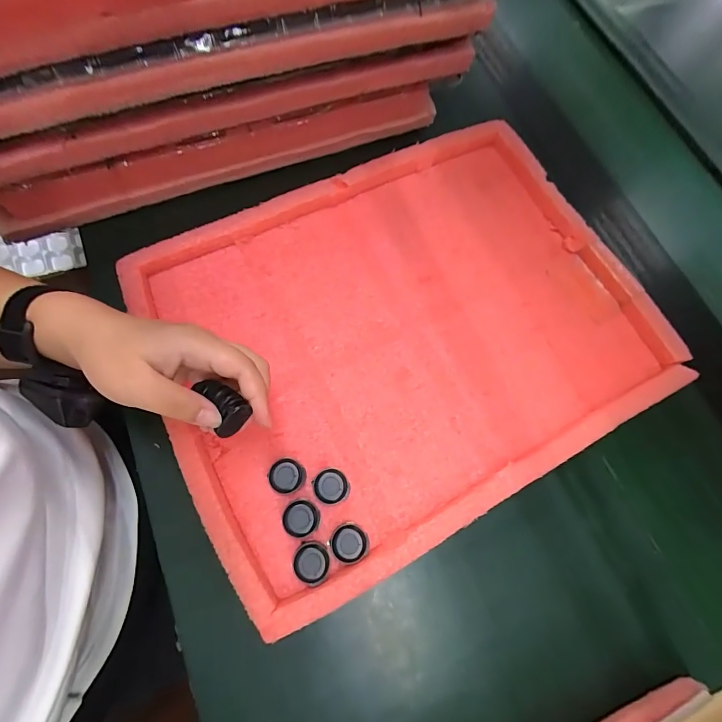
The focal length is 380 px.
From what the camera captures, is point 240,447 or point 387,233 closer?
point 240,447

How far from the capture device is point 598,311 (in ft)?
1.30

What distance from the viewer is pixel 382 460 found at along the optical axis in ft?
1.11

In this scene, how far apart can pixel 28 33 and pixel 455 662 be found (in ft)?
1.85

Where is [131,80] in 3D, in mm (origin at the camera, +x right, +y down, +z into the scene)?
(-180, -221, 295)

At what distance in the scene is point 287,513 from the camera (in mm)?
307

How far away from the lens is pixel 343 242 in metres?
0.41

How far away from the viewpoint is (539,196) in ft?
1.41

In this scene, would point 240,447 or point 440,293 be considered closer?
point 240,447

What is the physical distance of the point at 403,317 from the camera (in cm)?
38.2

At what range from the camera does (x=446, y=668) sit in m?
0.31

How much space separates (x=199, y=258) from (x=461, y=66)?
342mm

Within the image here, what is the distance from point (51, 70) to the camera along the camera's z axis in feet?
0.95

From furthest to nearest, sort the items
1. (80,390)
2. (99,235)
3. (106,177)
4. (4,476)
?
(99,235), (106,177), (80,390), (4,476)

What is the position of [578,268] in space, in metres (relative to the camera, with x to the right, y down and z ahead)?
(0.238, -0.101, 0.410)

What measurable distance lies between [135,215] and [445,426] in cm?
40.5

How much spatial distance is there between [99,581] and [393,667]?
0.892ft

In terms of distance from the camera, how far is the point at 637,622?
12.73 inches

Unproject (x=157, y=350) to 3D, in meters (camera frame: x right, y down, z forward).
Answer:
(-0.127, -0.007, 0.236)

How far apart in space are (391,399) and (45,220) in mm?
396

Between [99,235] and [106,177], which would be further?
[99,235]

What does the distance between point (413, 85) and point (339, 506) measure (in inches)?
17.14

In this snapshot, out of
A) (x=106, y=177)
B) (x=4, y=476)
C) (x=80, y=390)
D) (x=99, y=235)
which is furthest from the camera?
(x=99, y=235)
